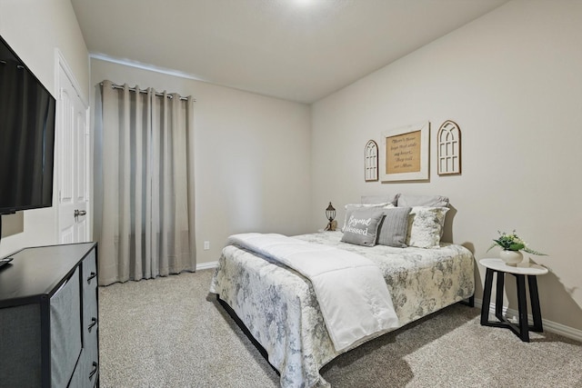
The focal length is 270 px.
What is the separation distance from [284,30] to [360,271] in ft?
7.65

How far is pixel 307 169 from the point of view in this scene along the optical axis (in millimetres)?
4762

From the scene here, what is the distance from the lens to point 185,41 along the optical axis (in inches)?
111

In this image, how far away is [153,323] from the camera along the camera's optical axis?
7.42ft

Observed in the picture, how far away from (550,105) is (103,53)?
4.28 m

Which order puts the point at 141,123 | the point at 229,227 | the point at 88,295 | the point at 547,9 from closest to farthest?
the point at 88,295
the point at 547,9
the point at 141,123
the point at 229,227

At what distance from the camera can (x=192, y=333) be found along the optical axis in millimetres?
2105

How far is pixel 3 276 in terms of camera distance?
828 mm

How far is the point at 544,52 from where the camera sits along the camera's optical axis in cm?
212

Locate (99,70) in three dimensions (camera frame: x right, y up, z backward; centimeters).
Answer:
(-224, 145, -321)

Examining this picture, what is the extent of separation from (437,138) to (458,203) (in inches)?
27.1

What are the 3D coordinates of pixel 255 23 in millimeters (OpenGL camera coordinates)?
(-325, 1586, -2543)

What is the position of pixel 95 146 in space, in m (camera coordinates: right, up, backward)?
(-2.28, 0.55, -3.19)

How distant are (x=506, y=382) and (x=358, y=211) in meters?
1.65

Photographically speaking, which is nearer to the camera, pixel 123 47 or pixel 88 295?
pixel 88 295

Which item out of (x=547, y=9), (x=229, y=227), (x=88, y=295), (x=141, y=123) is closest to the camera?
(x=88, y=295)

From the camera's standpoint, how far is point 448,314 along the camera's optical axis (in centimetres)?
239

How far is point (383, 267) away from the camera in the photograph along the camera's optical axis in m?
1.90

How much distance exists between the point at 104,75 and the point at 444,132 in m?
3.86

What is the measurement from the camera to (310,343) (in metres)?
1.42

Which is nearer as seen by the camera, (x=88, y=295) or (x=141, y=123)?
(x=88, y=295)

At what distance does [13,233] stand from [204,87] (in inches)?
123

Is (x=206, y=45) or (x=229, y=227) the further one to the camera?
(x=229, y=227)
